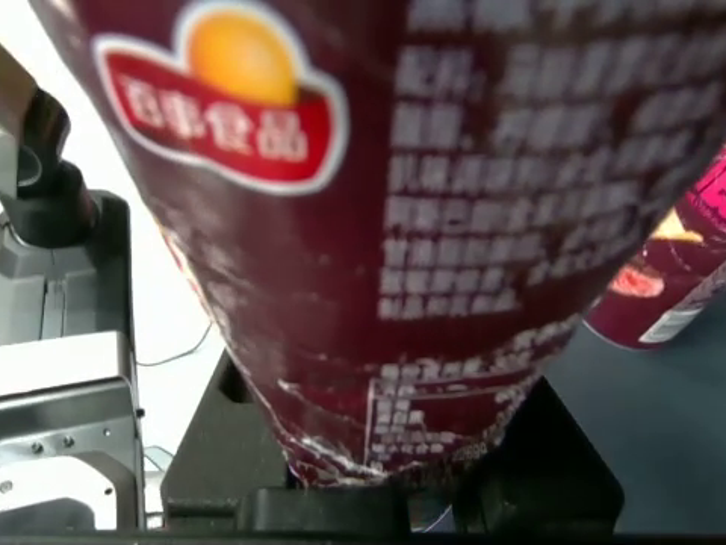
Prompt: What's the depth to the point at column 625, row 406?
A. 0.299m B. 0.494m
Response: A

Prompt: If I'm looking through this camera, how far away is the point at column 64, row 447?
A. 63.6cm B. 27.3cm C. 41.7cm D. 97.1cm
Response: C

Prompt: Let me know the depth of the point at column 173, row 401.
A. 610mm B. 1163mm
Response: B

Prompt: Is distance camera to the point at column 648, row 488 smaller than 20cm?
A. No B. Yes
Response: A

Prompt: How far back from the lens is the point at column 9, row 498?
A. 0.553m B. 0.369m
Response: B

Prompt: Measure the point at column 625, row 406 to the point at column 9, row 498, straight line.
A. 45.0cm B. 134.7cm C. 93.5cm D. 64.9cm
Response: A

